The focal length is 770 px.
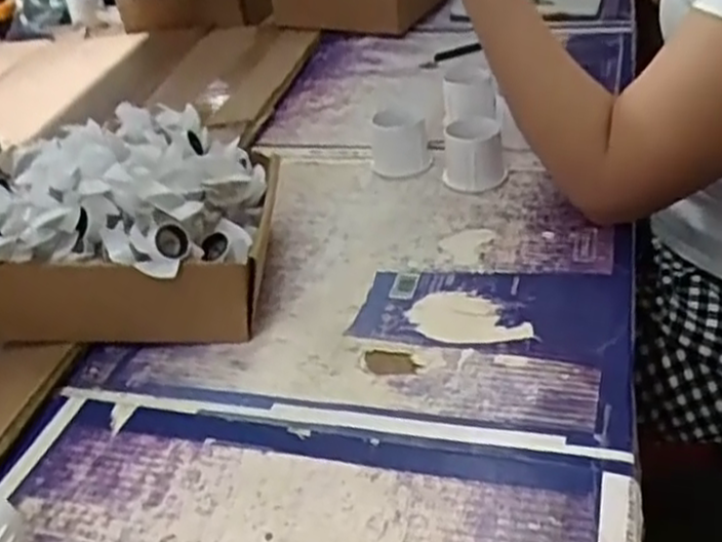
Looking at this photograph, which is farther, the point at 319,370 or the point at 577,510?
the point at 319,370

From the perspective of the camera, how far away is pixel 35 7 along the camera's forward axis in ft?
4.24

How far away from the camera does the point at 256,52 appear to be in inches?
43.70

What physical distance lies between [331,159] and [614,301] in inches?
13.85

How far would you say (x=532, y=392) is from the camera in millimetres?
473

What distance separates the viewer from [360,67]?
975mm

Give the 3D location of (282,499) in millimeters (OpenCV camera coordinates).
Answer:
(-43, 125, 427)

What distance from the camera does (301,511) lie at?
0.42 meters

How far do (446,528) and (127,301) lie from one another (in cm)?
25.7

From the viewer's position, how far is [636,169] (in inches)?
23.10

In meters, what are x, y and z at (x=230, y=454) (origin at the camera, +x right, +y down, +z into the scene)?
(-0.077, 0.108, 0.461)

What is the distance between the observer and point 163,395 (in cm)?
50.9

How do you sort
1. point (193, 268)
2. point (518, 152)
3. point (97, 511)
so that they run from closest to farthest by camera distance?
point (97, 511) < point (193, 268) < point (518, 152)

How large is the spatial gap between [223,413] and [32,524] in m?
0.12

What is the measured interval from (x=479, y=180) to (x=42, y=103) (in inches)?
25.20

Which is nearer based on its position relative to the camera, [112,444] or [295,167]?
[112,444]

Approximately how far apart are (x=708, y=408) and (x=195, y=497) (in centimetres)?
49.0

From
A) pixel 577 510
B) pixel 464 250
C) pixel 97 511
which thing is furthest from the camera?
pixel 464 250

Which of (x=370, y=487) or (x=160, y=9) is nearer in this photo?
(x=370, y=487)

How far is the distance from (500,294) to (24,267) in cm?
32.4

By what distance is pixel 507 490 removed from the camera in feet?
1.35

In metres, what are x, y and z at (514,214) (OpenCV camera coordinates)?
(0.131, -0.049, 0.657)

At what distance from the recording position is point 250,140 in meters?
0.83
